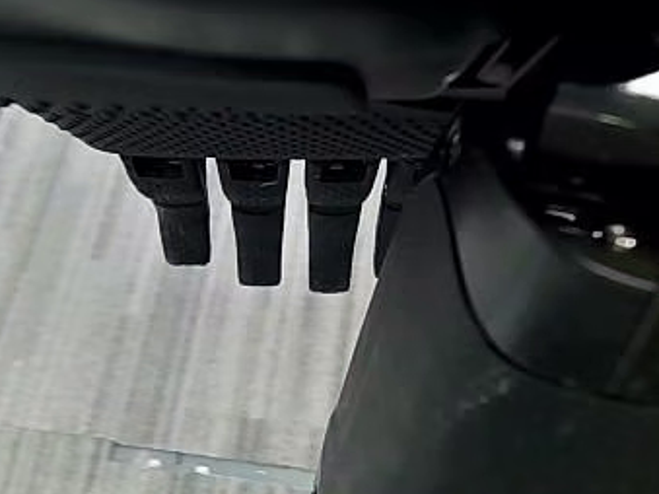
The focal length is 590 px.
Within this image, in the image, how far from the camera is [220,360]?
0.59 m

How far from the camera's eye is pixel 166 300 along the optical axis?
639 millimetres

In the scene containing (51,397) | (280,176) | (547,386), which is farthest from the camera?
(51,397)

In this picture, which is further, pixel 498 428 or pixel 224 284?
pixel 224 284

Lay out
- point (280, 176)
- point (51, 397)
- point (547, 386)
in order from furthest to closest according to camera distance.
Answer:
point (51, 397)
point (280, 176)
point (547, 386)

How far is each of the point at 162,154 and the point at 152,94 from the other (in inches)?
0.96

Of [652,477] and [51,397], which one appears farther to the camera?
[51,397]

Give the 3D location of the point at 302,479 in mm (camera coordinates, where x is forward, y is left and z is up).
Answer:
(524, 25, -207)

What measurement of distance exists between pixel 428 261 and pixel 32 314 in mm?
716

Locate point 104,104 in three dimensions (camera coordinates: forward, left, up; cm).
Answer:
(7.0, 2.7, 1.7)

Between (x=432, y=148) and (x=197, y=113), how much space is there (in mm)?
31

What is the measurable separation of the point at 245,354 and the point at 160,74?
1.793ft

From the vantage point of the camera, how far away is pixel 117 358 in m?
0.62

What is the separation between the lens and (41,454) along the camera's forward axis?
23.42 inches

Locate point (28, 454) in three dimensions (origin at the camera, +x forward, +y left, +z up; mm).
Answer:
(599, 313, -215)

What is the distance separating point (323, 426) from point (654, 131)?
508mm

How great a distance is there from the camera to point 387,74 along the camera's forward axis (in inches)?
2.39

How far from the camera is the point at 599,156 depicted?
0.210 ft

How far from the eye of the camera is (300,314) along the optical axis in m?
0.59

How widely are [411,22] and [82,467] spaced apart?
2.067 feet

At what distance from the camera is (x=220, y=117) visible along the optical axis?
7.4 centimetres

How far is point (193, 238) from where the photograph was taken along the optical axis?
0.15m
